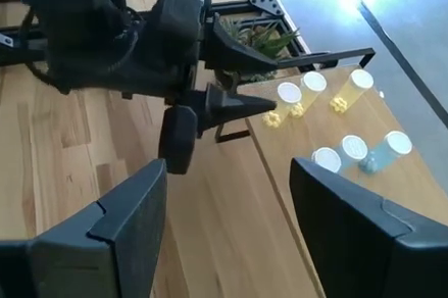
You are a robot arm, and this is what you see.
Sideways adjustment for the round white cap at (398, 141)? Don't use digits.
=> right: nineteen centimetres
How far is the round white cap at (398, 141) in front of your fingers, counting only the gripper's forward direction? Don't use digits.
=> twenty-one centimetres
